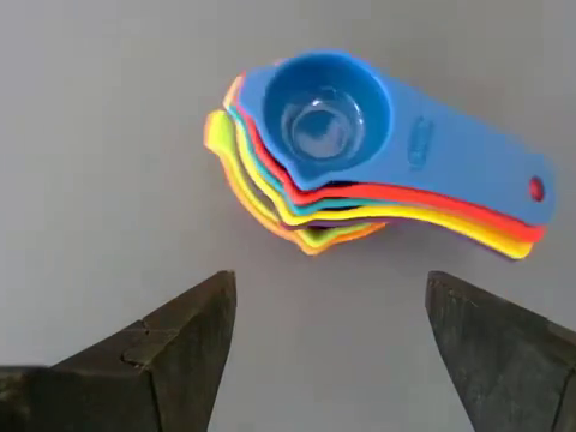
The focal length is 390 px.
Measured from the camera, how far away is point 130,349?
0.063 meters

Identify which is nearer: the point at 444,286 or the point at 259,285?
the point at 444,286

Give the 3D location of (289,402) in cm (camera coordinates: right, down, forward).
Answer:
(0.1, 9.2, 19.1)

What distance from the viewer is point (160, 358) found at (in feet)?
0.204

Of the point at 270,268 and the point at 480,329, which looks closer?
the point at 480,329

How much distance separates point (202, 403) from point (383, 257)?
141mm

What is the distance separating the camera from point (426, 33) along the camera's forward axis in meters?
0.226

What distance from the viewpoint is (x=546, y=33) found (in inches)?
8.99

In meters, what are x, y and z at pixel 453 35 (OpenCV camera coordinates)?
(0.097, -0.106, 0.226)

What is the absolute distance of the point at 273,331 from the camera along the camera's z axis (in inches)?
7.72

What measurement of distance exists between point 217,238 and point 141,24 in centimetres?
13.0

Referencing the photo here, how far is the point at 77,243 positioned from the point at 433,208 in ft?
0.566

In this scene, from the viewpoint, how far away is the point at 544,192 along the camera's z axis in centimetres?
14.6

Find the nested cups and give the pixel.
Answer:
[354, 155]

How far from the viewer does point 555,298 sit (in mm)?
203

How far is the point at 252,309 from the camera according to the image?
198 mm

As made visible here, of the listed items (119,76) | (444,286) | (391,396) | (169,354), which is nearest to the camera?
(169,354)

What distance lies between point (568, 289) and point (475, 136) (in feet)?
0.403
